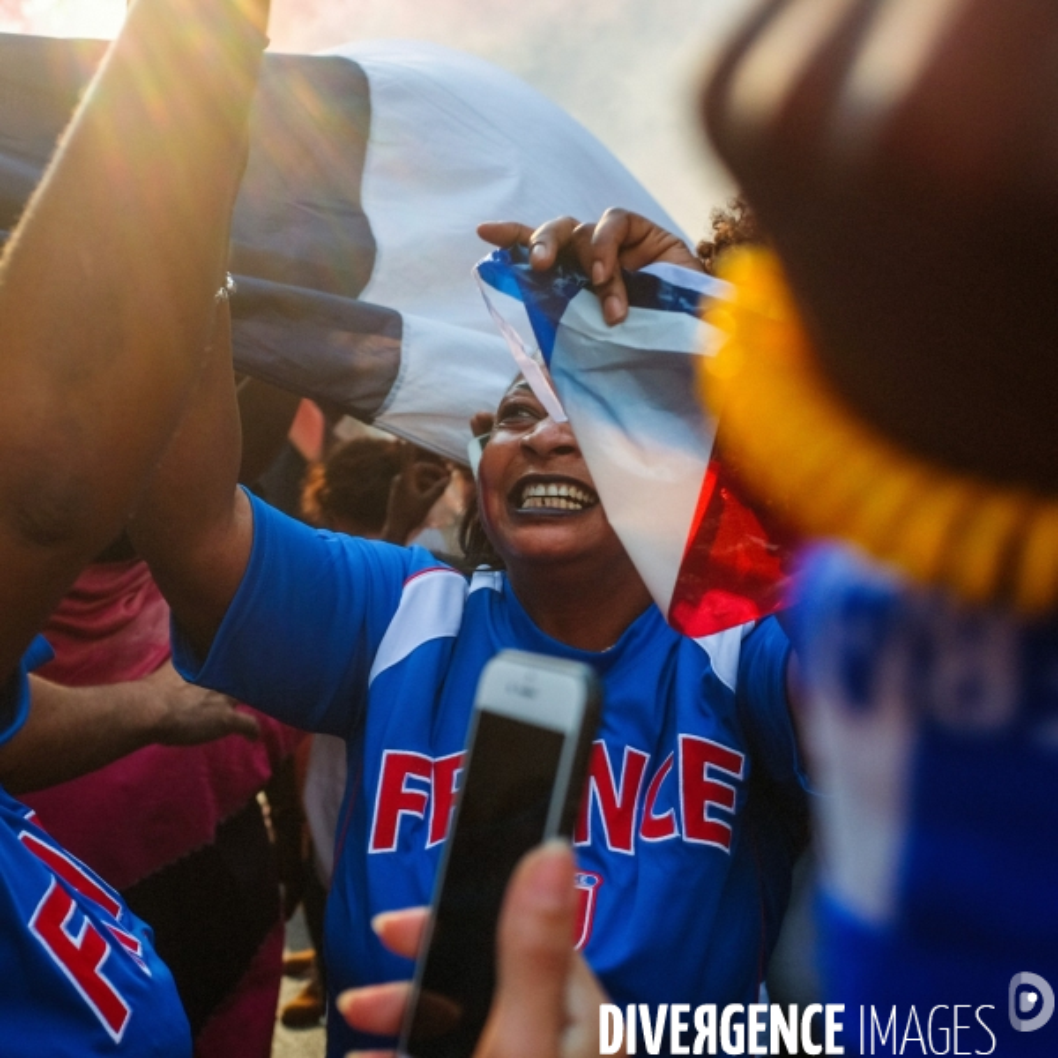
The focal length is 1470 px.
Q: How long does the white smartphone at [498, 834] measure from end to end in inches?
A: 4.4 inches
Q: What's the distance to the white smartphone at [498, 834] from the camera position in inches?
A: 15.6 inches
